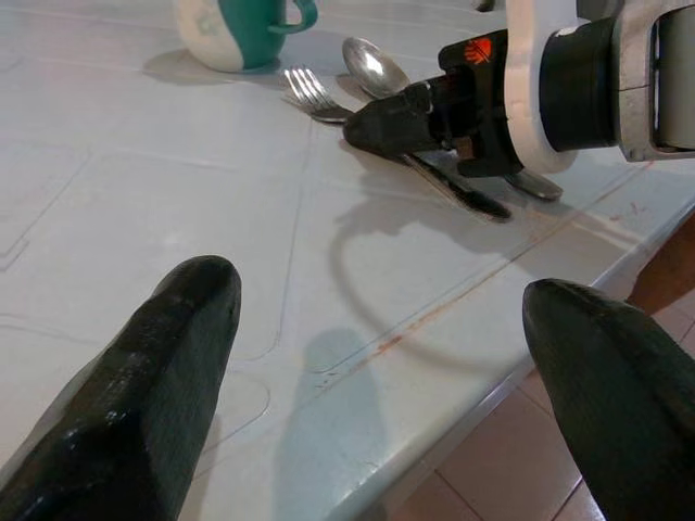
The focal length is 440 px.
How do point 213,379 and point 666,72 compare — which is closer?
point 213,379

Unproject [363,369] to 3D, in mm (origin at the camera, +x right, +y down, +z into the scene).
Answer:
(3, 35, 139)

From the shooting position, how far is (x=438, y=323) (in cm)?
15.6

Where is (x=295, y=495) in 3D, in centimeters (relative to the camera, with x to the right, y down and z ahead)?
(-1.4, 5.9, 11.0)

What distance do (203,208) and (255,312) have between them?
66 mm

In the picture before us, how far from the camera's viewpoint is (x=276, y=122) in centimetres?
25.9

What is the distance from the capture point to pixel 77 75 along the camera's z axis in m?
0.296

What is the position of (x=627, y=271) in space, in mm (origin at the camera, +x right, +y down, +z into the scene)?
(122, 5, 195)

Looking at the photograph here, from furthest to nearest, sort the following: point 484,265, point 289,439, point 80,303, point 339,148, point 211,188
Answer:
point 339,148 → point 211,188 → point 484,265 → point 80,303 → point 289,439

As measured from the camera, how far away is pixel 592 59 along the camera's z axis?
147mm

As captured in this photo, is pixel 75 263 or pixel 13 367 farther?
pixel 75 263

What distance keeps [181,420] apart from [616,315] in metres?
0.073

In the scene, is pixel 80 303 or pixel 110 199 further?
pixel 110 199

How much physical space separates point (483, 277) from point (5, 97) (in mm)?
297

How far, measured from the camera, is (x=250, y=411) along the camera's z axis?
12.5 cm

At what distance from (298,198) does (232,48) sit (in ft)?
0.499

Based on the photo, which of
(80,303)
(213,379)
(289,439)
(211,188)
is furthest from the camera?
(211,188)

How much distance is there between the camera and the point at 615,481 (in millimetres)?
70

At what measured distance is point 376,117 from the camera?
0.217 m

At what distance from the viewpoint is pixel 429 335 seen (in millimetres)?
152

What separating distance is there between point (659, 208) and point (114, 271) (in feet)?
0.820

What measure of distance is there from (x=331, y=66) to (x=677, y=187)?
23.9 cm

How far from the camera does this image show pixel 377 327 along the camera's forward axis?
153 mm
